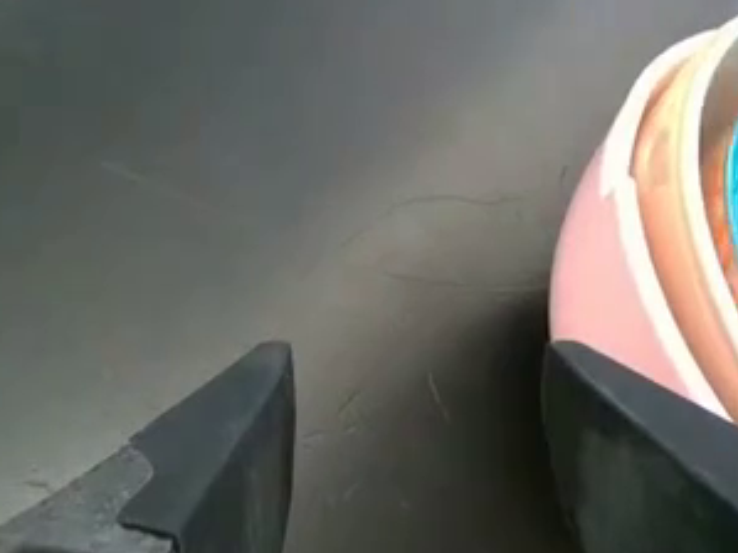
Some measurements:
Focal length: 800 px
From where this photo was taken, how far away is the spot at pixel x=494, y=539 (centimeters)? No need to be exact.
23cm.
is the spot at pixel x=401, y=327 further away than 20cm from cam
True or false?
True.
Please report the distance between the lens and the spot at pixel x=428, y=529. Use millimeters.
230mm.
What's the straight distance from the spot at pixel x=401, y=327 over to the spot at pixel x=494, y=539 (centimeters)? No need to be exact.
7cm.
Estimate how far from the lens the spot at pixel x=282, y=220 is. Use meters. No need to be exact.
0.26m.
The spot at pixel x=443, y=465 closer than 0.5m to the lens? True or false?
True.
